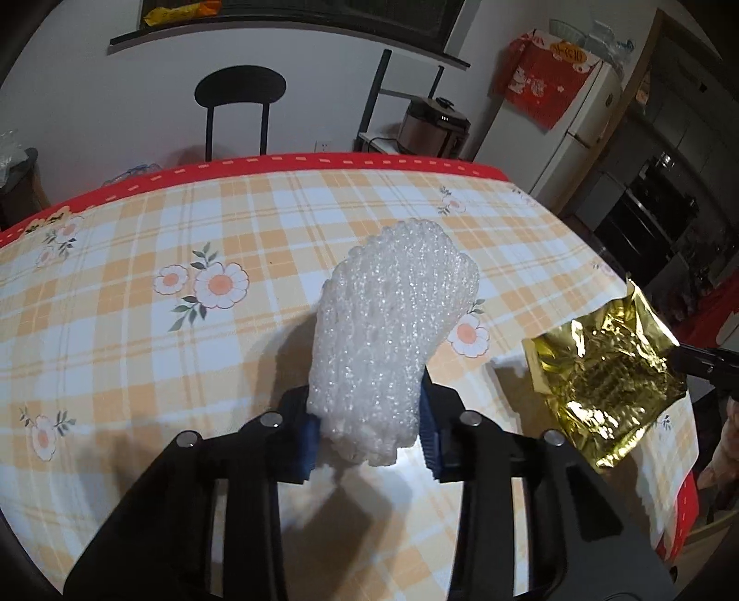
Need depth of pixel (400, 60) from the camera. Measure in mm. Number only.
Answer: 928
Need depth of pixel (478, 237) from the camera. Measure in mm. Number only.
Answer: 289
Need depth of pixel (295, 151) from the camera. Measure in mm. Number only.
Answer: 1099
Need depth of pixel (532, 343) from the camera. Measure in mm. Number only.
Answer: 164
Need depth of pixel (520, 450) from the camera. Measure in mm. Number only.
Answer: 65
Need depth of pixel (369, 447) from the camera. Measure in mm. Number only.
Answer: 87
